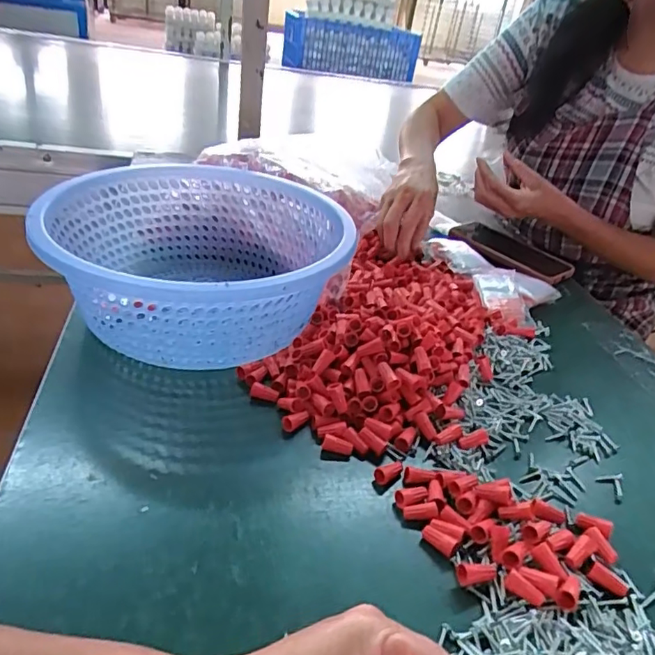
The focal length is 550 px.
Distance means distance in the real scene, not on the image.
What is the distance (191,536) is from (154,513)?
1.21 inches

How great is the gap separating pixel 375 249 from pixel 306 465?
0.361 metres

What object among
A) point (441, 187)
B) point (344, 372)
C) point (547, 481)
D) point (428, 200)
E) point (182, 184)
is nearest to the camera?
point (547, 481)

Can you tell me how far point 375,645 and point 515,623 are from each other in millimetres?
145

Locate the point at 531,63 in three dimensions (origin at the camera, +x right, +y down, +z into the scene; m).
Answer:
(0.309, -0.400, 0.829)

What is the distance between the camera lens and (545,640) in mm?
293

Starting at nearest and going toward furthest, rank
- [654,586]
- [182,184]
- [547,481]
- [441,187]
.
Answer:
[654,586] → [547,481] → [182,184] → [441,187]

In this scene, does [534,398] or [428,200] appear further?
[428,200]

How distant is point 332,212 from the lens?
56.0 centimetres

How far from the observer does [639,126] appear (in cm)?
76.9

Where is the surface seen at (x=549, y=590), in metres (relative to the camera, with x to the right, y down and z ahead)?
(0.126, 0.150, 0.312)

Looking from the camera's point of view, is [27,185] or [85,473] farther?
[27,185]

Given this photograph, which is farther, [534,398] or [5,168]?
[5,168]

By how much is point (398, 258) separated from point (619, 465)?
33.0 centimetres

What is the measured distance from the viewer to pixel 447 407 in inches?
17.14

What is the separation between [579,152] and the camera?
0.815 m

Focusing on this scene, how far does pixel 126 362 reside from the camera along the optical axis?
0.476m

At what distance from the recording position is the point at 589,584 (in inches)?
12.89

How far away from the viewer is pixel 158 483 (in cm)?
36.4

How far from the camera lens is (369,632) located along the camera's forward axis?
0.198 metres

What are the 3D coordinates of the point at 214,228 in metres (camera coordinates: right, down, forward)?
(-0.129, -0.113, 0.625)

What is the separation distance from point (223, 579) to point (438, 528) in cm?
13.5

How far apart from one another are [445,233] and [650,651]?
58.4cm
